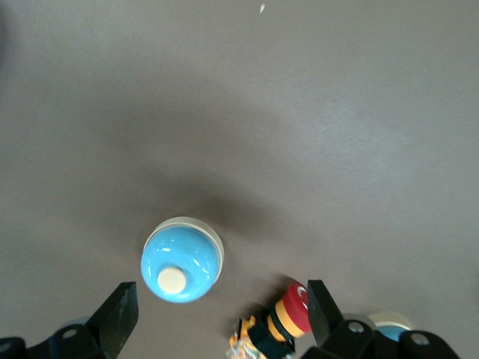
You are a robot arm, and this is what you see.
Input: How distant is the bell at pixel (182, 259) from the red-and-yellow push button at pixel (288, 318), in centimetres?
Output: Looks like 9 centimetres.
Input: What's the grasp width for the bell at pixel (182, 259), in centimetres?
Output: That'd be about 6 centimetres.
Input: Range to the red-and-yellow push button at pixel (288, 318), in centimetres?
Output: Estimated at 21 centimetres.
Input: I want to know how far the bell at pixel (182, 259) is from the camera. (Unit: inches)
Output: 8 inches from the camera.
